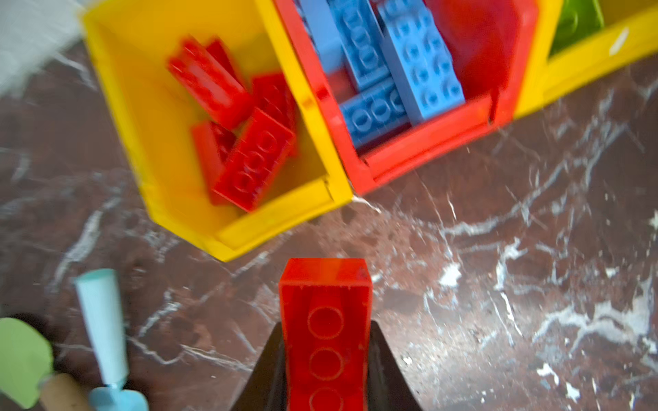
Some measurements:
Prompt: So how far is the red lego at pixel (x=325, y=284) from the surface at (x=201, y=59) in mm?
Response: 190

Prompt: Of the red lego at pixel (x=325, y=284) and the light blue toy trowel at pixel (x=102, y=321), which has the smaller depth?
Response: red lego

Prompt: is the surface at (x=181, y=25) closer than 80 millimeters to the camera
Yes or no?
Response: no

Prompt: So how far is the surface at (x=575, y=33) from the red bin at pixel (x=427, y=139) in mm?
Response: 120

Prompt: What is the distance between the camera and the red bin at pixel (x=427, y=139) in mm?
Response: 160

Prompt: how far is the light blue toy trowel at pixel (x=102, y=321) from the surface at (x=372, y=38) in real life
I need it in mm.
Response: 332

